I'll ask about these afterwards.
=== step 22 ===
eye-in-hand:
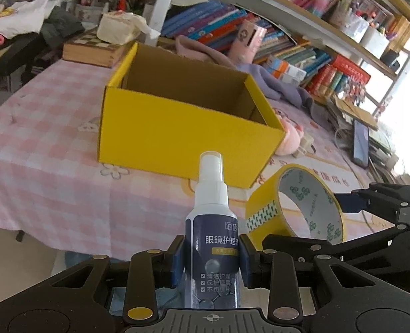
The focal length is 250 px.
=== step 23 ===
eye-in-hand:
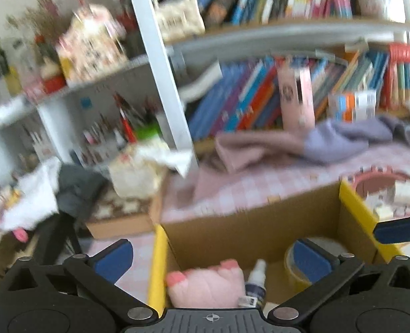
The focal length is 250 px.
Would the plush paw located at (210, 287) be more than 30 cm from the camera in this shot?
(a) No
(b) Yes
(a) No
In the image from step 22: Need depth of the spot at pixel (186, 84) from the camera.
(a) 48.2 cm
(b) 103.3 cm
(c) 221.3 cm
(a) 48.2 cm
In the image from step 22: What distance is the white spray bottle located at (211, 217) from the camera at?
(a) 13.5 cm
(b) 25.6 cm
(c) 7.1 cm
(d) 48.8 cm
(a) 13.5 cm
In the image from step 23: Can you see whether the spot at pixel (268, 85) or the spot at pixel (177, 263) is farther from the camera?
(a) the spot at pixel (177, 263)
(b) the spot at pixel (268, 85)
(b) the spot at pixel (268, 85)
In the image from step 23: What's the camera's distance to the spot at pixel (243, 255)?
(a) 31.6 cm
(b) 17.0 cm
(a) 31.6 cm
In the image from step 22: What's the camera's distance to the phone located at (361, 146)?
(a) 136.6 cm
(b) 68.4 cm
(b) 68.4 cm
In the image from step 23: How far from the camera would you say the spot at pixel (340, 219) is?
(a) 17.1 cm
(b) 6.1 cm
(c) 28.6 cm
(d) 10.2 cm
(c) 28.6 cm
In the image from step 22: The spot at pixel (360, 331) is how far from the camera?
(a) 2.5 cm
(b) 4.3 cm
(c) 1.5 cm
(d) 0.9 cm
(b) 4.3 cm
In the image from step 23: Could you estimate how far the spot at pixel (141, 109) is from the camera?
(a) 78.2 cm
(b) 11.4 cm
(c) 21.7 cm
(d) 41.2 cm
(a) 78.2 cm
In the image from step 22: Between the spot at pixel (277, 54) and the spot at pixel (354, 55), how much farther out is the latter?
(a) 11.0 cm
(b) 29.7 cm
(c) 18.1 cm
(c) 18.1 cm
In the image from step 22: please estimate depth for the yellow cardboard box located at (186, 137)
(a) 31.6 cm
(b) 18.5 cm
(a) 31.6 cm
